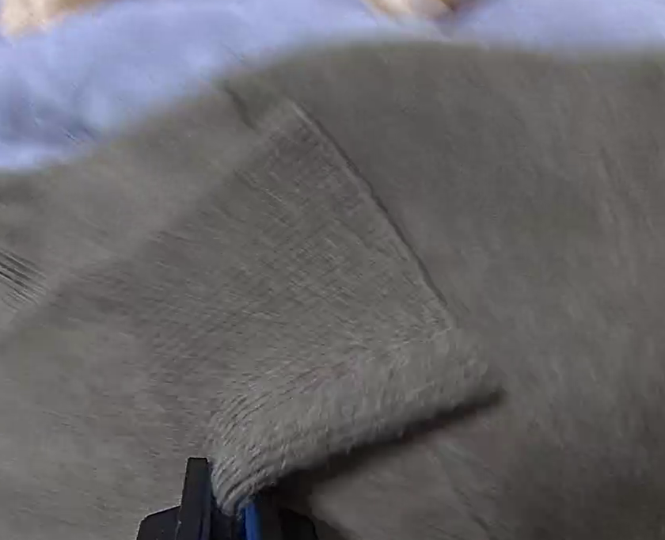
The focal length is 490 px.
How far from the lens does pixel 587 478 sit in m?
0.085

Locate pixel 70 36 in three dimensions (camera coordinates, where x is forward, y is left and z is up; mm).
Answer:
(155, 95, 97)

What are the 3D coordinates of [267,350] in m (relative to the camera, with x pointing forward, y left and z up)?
(0.113, 0.015, -0.019)

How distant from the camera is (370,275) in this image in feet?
0.370

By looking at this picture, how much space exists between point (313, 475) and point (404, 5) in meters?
0.134

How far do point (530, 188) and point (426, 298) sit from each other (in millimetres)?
35

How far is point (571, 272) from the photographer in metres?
0.094

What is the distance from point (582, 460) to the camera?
0.087m

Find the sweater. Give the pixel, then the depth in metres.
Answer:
[590, 252], 0.092 metres

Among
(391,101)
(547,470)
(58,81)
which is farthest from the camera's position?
(58,81)

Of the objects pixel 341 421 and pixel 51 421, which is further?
pixel 51 421

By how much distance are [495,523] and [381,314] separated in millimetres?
53

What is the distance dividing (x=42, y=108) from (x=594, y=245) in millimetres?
181

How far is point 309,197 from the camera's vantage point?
118mm

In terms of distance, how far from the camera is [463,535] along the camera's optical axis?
9.1 centimetres

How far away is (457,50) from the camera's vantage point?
0.348 ft

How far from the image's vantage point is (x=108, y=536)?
106mm

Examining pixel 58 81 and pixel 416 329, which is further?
pixel 58 81

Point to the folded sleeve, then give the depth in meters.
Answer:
(314, 351), 0.110 meters
